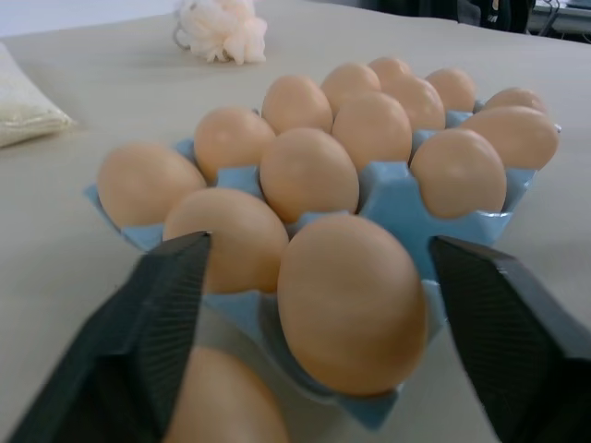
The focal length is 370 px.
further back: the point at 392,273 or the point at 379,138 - the point at 379,138
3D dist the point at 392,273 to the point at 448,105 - 8 inches
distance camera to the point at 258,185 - 6 inches
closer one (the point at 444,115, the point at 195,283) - the point at 195,283
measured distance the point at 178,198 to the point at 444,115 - 6 inches
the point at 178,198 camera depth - 6 inches
